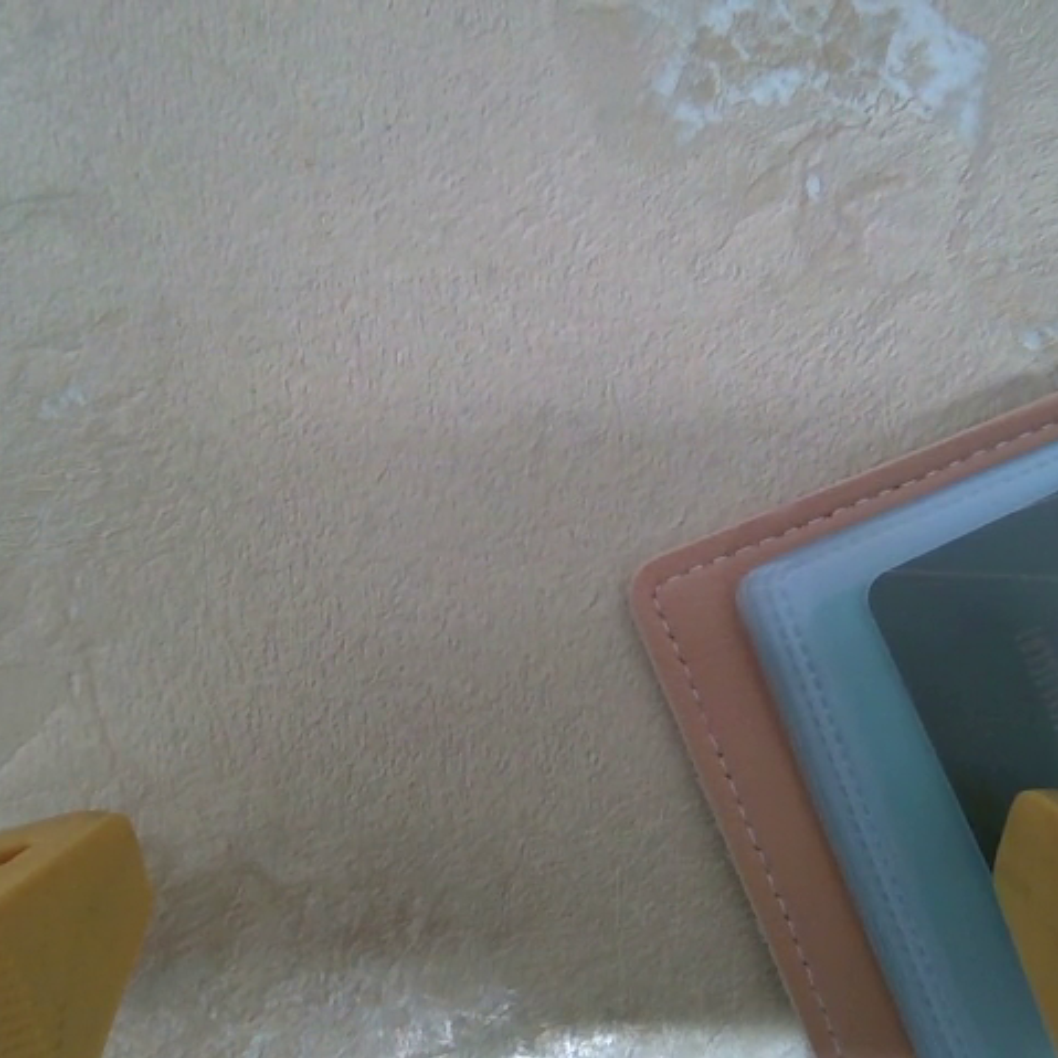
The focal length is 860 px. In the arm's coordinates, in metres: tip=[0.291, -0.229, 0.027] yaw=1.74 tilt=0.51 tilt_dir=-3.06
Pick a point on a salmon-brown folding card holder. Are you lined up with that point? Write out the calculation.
Salmon-brown folding card holder: pixel (707, 707)
Going straight down, the gripper lands at: (556, 810)
Error right in the picture ≈ 0.018 m
Error up in the picture ≈ 0.012 m
Picture right, in the arm's axes = (cos(yaw), sin(yaw)) = (cos(1.74), sin(1.74)) = (-0.168, 0.986)
Picture up, in the arm's axes = (-sin(yaw), cos(yaw)) = (-0.986, -0.168)
Move = error right × picture right + error up × picture up = 0.018 × (-0.168, 0.986) + 0.012 × (-0.986, -0.168) = (-0.015, 0.016) m
Goal = tip + move = (0.291, -0.229) + (-0.015, 0.016) = (0.276, -0.213) m
Distance to move = √((-0.015)² + 0.016²) = 0.022 m
Lined up (within 0.02 m)? 0.022 ≥ 0.02, so no
